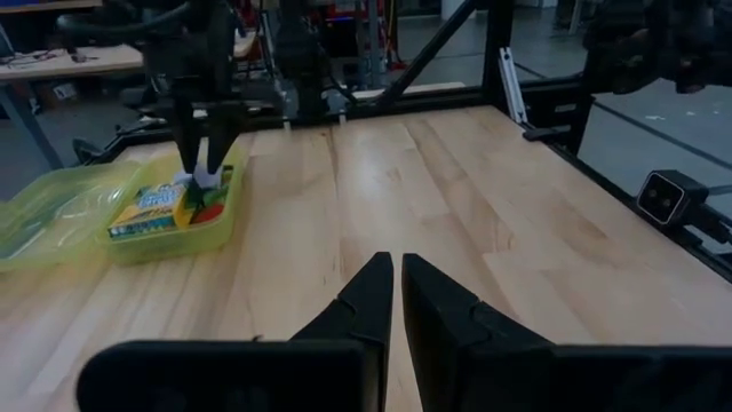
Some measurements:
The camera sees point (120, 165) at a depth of 54.8 centimeters.
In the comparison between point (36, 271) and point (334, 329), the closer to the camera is point (334, 329).
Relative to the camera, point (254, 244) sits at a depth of 41.7 centimeters.
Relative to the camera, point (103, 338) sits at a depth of 32.0 centimeters.
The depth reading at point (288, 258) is 39.4 centimeters.
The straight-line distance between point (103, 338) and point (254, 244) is 16.0 centimeters.
